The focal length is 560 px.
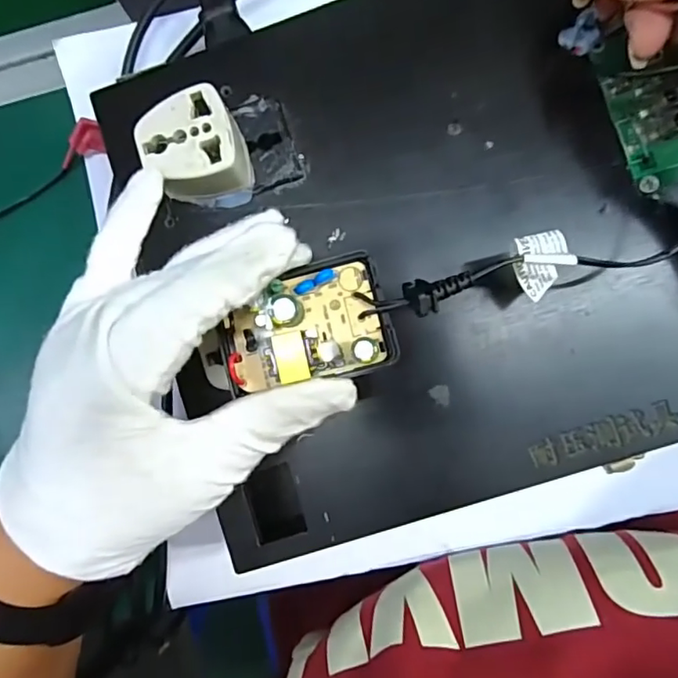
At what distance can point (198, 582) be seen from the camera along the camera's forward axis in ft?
0.993

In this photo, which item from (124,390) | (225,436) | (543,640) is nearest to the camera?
(124,390)

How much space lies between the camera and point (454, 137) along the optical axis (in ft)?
0.802

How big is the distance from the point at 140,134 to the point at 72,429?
0.119 m

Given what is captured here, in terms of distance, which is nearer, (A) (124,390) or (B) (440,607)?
(A) (124,390)

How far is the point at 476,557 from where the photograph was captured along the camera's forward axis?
0.915 ft

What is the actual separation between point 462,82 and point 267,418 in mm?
173

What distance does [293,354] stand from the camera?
177mm

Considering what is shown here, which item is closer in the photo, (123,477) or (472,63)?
(123,477)

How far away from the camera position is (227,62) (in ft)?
0.843

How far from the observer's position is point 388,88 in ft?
0.814

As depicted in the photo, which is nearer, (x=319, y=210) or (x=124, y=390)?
(x=124, y=390)

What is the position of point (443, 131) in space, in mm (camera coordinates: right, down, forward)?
(44, -90, 245)

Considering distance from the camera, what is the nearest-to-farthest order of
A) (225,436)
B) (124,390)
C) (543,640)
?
(124,390) → (225,436) → (543,640)

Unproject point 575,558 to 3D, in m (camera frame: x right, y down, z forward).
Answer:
(0.105, 0.099, 0.261)

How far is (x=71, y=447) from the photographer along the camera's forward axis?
0.166 metres

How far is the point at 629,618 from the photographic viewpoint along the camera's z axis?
233 millimetres

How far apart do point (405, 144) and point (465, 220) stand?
0.043 m

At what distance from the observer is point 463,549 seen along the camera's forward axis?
289mm

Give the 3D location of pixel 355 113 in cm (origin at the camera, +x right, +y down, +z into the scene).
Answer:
(0.6, -10.0, 24.7)

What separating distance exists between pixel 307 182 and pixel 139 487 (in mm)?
145

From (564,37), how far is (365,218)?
113mm

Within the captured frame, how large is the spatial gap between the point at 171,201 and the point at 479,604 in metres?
0.226
